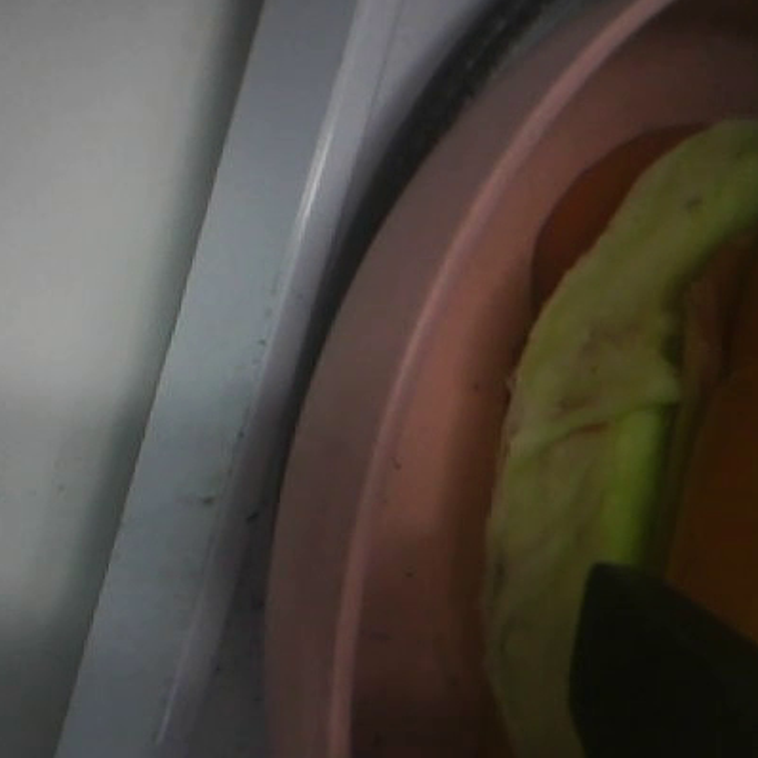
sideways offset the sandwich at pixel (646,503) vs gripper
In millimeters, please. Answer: 65 to the right
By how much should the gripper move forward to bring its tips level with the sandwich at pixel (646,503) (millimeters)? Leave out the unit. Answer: 42
